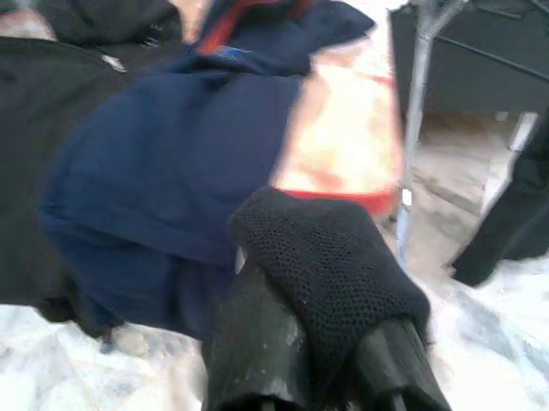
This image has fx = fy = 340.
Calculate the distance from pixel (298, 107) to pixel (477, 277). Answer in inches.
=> 30.8 inches
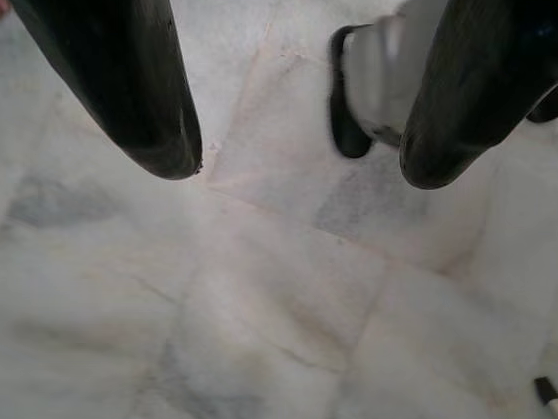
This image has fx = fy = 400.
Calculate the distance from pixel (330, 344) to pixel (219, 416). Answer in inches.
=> 8.0 inches
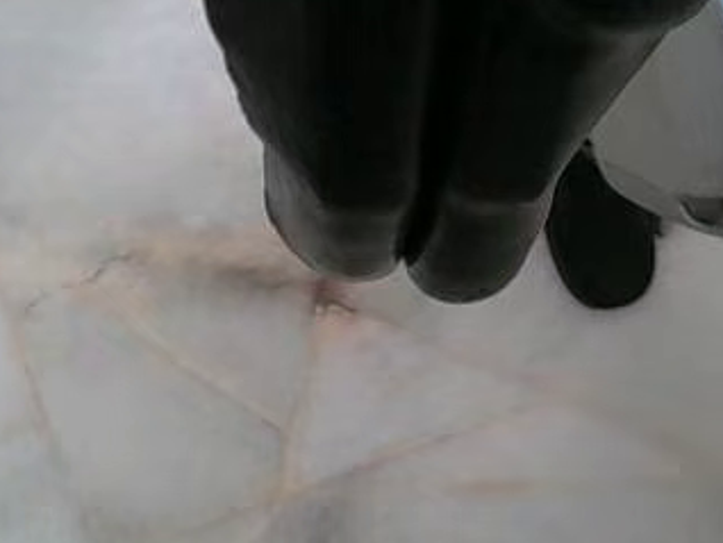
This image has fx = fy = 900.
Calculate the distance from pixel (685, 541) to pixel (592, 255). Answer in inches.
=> 7.9 inches
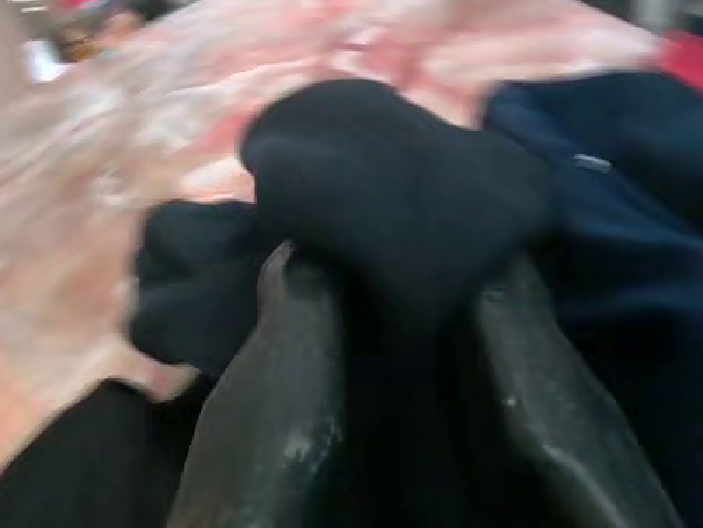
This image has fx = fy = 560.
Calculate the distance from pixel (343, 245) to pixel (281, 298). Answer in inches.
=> 0.4 inches
